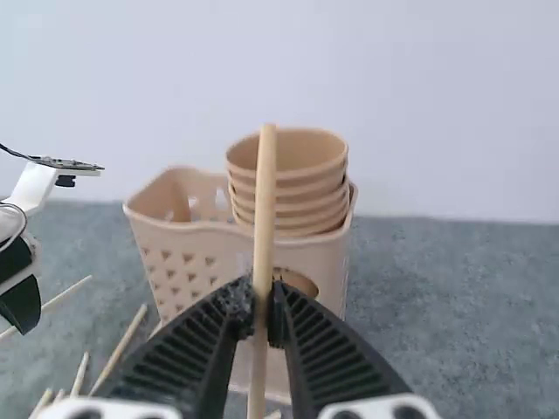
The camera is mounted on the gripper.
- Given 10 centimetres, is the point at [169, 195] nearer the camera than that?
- No
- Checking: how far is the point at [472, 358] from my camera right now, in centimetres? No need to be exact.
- 33 centimetres
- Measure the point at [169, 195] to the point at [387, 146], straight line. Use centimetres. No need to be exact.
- 29 centimetres
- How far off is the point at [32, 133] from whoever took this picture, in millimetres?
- 562 millimetres
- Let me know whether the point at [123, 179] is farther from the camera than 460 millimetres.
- Yes
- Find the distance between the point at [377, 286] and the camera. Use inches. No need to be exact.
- 16 inches
